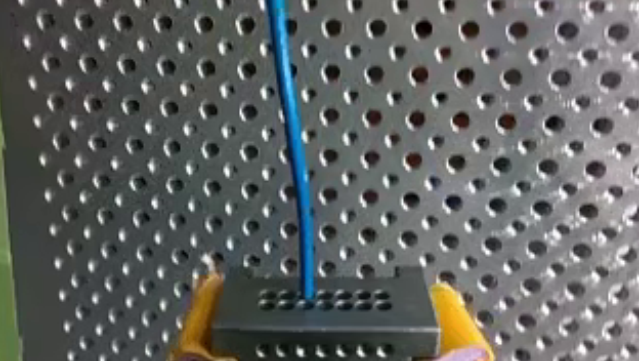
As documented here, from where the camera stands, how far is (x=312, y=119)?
29.5 centimetres

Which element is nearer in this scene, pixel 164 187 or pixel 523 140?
pixel 523 140

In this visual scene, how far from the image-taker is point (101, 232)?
33.2 cm

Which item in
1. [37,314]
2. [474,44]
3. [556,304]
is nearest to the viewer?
[474,44]

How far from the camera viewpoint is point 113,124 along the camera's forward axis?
315 millimetres

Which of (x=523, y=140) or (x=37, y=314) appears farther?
(x=37, y=314)

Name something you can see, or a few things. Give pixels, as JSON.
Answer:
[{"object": "blue cable", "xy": [291, 136]}, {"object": "dark connector block", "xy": [324, 306]}]

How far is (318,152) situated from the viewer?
0.982 ft

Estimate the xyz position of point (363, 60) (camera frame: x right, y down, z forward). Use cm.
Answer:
(2.0, -5.4, 28.4)

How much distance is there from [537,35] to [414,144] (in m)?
0.069

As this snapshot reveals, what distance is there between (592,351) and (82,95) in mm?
285

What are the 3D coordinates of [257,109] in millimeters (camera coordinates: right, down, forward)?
(-30, -34, 302)

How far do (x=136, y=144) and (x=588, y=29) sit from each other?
219 mm

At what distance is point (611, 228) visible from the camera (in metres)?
0.287

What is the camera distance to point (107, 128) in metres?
0.315

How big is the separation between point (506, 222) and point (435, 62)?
0.083 meters

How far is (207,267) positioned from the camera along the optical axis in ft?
1.075

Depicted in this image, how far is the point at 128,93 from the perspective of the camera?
0.307 m
